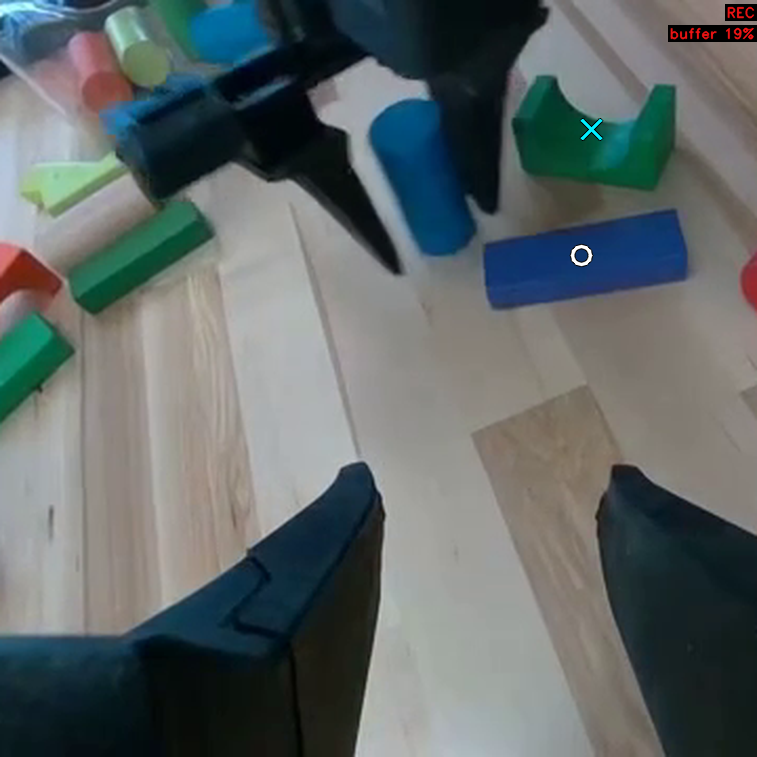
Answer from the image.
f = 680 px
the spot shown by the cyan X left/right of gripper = Right.
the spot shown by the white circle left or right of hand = Right.
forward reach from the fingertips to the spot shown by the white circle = 16 cm.
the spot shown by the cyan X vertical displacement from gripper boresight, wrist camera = Up by 6 cm.
